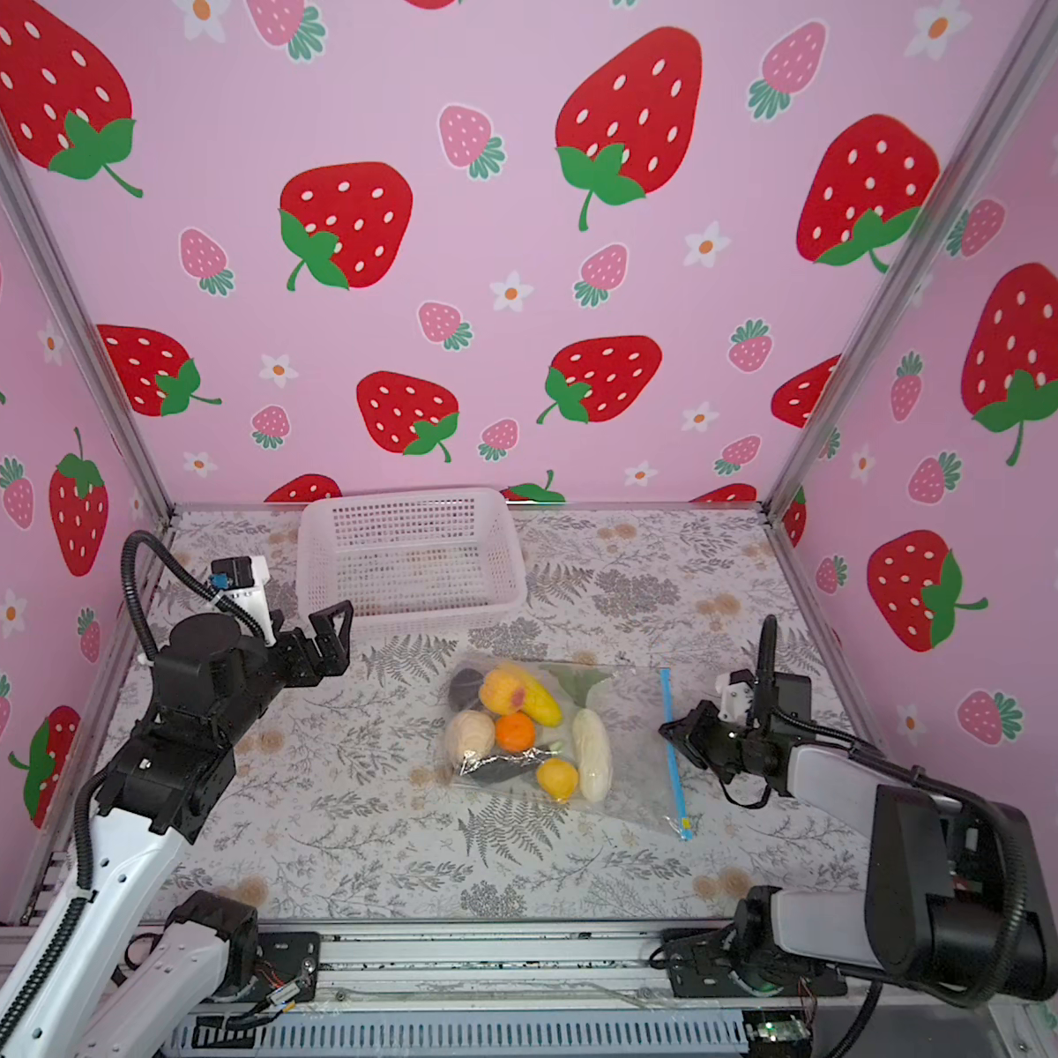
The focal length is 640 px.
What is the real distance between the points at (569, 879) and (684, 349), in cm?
80.9
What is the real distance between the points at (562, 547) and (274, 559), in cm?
52.5
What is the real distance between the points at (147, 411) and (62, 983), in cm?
90.5
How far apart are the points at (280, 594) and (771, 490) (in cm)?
95.4
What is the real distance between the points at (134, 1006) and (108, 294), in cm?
90.6
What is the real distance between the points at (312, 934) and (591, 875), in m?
0.35
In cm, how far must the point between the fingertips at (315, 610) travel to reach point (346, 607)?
5.2
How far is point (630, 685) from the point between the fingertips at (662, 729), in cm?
8.7
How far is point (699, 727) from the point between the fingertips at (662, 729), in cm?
10.5
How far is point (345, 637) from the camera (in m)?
0.68
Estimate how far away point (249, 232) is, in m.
0.90
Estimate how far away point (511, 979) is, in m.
0.75
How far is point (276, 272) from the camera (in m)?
0.93
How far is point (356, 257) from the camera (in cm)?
91.6
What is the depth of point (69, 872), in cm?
82.8
